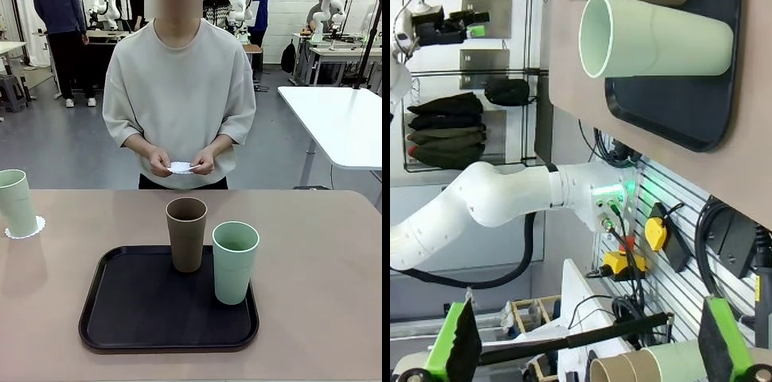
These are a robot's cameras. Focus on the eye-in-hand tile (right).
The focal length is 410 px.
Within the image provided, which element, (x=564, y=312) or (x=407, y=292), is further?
(x=407, y=292)

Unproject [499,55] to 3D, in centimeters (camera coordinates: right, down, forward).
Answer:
(-86.1, -143.0, 413.8)

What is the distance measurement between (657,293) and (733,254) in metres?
0.30

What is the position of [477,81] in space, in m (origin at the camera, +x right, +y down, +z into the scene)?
(-1.086, -1.149, 4.144)

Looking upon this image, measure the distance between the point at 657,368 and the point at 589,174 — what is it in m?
0.52

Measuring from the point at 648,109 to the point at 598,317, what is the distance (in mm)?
663

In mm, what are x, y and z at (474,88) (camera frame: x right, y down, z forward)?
(-1124, -1078, 4156)

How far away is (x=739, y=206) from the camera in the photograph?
1.468 ft

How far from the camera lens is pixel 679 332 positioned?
836 mm

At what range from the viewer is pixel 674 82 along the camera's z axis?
0.55 metres

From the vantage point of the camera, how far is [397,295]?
467.1 cm

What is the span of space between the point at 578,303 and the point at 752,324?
2.324 ft

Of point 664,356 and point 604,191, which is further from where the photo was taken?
point 604,191

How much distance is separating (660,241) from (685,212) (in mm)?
88

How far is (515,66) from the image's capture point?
166.35 inches

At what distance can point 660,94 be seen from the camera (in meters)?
0.58

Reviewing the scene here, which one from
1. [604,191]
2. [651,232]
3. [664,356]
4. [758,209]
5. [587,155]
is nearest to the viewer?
[758,209]

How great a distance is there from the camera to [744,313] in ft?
2.11

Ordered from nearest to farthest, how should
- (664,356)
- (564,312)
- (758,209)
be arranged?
1. (758,209)
2. (664,356)
3. (564,312)

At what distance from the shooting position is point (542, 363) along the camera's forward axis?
116.45 inches

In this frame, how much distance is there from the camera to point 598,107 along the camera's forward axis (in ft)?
2.66

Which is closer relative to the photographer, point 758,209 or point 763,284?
point 758,209

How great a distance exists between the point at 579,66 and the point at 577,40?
60 mm
